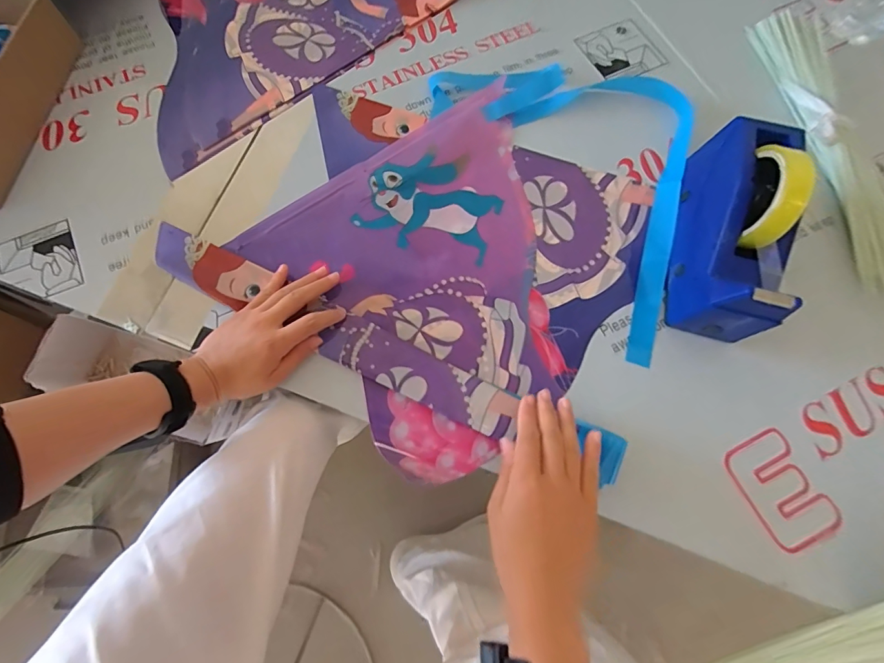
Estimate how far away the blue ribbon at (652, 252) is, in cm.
50.7
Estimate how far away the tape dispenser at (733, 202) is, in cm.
42.2
